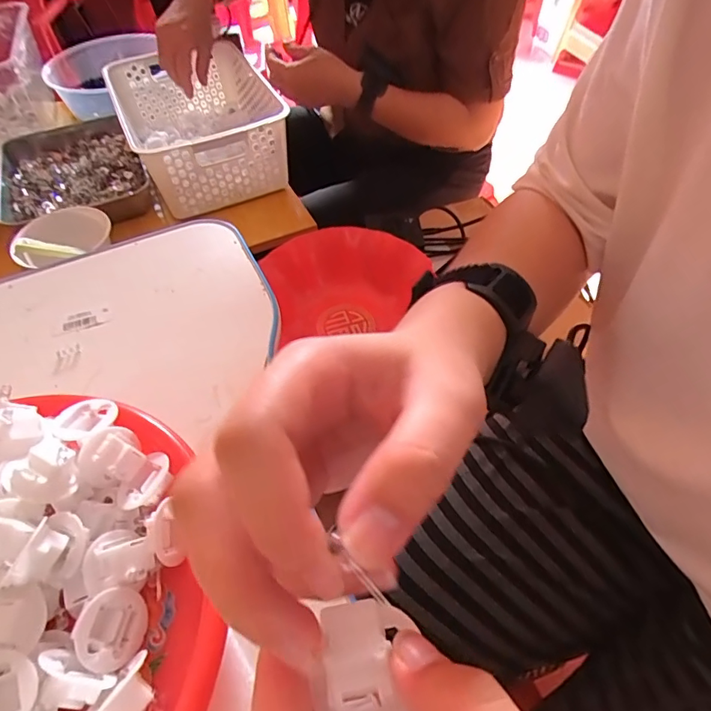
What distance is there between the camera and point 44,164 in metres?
0.769

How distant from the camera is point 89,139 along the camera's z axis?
2.666 ft

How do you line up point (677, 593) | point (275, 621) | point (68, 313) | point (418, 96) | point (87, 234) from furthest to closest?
point (418, 96), point (87, 234), point (68, 313), point (677, 593), point (275, 621)

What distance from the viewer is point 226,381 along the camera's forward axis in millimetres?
344

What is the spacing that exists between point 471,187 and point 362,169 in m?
0.231

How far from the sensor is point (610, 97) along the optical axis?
25.1cm

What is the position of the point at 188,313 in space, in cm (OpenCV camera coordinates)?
(-13.4, -3.3, 38.4)

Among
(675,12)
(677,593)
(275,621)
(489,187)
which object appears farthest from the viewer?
(489,187)

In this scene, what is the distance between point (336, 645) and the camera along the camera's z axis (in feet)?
0.404

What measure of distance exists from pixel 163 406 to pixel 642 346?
28.9cm

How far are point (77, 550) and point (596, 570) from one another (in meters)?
0.314

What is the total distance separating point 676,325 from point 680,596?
0.206 meters

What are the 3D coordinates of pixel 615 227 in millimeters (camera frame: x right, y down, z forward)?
(149, -73, 275)

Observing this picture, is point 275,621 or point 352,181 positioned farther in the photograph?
point 352,181

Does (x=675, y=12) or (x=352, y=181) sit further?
(x=352, y=181)

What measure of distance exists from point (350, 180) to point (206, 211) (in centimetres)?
28.7

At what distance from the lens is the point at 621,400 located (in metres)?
0.266

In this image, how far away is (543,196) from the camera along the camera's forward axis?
0.301m

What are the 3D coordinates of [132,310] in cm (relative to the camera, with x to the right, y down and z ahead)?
(-17.7, -3.6, 38.0)

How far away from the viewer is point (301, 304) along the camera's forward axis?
0.626m

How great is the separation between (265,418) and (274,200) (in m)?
0.686

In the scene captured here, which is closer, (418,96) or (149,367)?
(149,367)

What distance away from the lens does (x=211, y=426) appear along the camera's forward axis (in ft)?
1.044
